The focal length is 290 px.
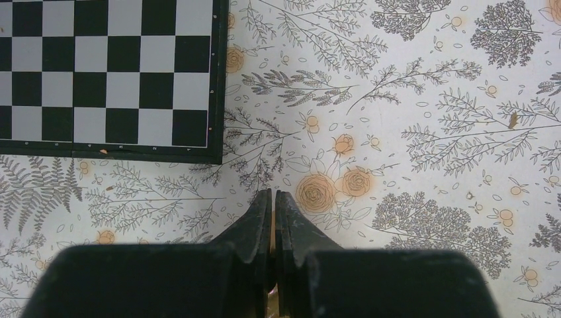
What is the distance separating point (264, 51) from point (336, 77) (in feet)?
0.252

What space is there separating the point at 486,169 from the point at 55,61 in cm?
44.1

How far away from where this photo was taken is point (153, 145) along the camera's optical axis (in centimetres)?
27.9

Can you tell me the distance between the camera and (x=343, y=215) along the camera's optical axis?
0.281 m

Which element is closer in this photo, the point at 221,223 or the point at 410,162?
the point at 410,162

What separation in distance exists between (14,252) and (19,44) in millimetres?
230

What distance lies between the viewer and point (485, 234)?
0.268 meters

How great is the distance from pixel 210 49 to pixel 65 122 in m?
0.169

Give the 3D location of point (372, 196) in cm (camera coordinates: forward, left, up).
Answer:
(27.8, -8.9, -3.4)

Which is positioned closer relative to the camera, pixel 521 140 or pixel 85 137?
pixel 521 140

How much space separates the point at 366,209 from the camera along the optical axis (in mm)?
279

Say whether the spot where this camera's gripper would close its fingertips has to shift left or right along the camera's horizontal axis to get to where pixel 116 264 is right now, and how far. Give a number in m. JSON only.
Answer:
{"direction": "left", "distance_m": 0.017}

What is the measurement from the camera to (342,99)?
27.9 centimetres

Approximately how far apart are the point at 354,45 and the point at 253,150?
144 millimetres

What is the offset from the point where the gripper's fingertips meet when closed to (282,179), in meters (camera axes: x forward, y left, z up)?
(0.138, -0.002, 0.001)

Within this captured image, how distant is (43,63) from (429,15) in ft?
1.277

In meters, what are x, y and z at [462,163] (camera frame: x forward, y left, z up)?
(0.268, -0.172, -0.001)

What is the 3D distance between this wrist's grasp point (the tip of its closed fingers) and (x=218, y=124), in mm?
146

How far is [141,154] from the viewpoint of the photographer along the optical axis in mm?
280

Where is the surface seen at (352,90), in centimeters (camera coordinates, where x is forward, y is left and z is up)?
(27.8, -6.9, 7.0)

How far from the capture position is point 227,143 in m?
0.292

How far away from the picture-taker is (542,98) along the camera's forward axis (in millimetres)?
260

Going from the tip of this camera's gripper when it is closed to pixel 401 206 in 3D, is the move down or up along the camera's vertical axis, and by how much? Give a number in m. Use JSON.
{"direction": "down", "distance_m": 0.024}

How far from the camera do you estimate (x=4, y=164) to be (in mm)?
321
